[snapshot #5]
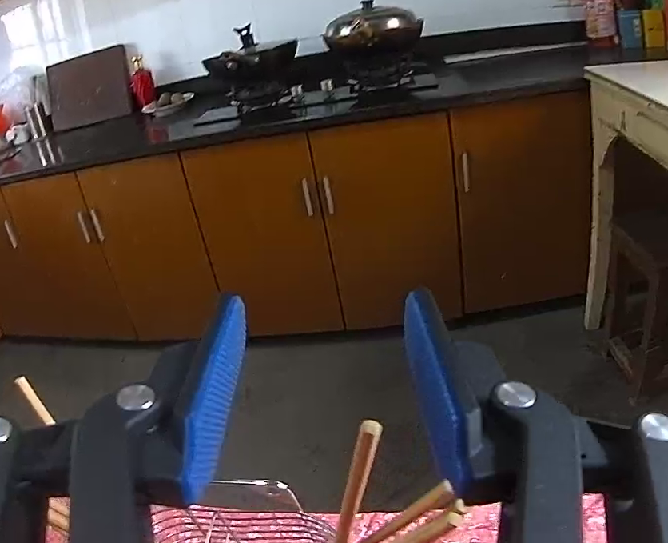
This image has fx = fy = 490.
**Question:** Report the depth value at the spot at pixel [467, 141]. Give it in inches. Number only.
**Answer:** 47

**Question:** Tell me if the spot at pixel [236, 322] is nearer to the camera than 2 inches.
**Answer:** No.

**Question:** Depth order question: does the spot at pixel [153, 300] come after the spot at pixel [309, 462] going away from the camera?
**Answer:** Yes.

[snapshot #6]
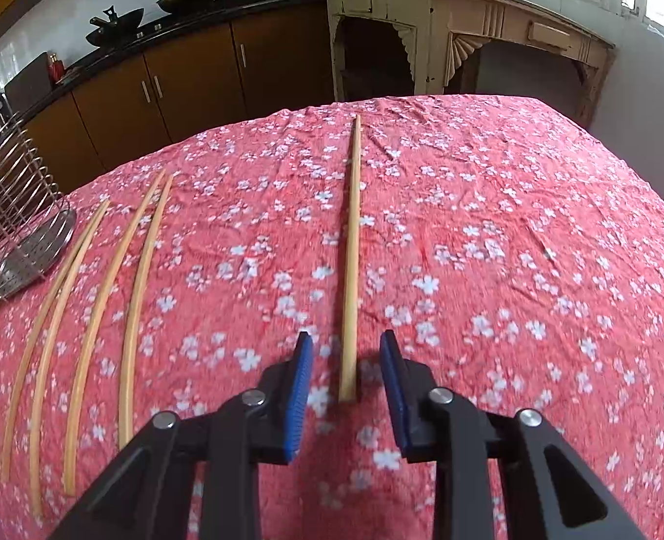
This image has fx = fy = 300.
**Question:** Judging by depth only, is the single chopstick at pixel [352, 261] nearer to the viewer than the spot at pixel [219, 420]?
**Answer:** No.

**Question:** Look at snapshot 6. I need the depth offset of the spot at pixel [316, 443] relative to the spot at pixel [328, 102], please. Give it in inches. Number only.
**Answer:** -44

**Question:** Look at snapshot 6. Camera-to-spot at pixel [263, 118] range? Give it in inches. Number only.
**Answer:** 11

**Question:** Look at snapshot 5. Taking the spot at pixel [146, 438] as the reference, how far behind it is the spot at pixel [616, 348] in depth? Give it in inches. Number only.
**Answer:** 44

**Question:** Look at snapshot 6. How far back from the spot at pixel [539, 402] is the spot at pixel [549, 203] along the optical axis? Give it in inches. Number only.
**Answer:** 3

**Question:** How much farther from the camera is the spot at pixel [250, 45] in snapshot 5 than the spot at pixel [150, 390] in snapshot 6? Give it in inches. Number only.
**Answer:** 47

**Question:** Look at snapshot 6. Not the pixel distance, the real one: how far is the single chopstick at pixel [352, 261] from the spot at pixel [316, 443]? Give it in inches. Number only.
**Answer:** 4

